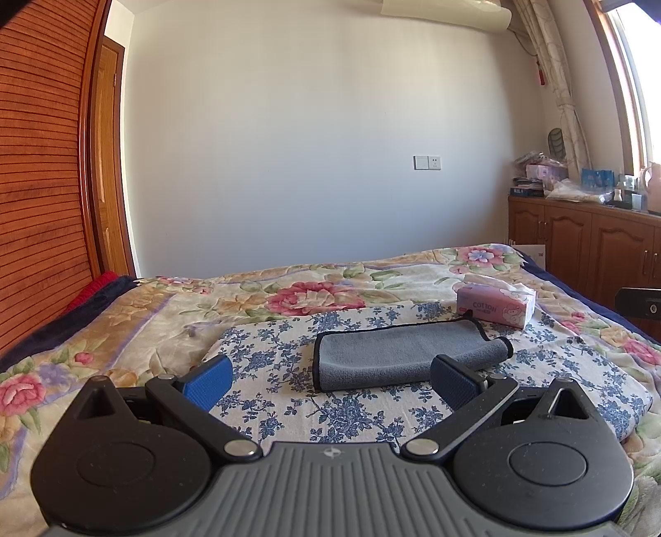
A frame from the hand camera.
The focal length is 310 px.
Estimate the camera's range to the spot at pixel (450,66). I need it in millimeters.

1507 mm

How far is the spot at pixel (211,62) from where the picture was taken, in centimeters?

142.9 cm

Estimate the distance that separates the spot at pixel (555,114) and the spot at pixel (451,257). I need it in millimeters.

1574 mm

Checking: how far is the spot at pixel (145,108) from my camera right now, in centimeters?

147.2 cm

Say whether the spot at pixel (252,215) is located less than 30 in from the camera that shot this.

no

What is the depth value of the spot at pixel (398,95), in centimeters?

157.1 cm

